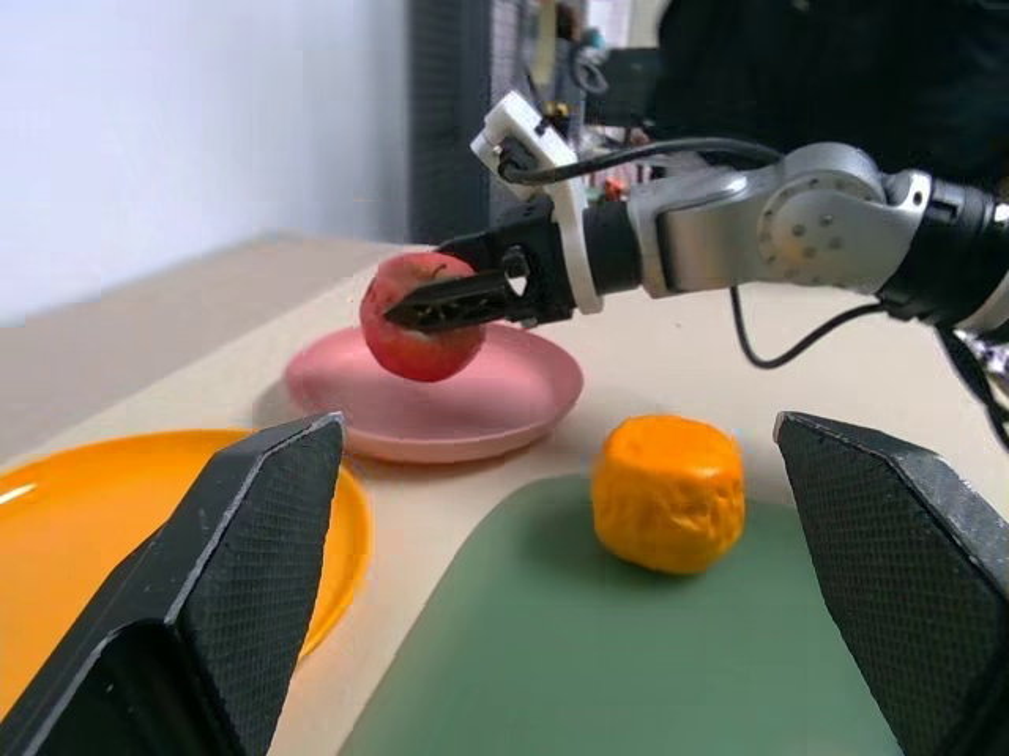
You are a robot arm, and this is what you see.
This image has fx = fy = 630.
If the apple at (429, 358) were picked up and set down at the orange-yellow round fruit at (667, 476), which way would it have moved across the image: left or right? Right.
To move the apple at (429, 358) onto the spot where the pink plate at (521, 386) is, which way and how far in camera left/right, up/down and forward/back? 0.053 meters to the right, 0.017 meters down, 0.075 meters forward.
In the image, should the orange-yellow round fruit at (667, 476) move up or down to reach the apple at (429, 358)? Up.
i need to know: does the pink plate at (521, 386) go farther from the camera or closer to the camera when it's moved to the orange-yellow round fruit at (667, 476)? Closer.
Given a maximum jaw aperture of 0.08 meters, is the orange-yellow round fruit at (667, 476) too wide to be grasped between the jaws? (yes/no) No.
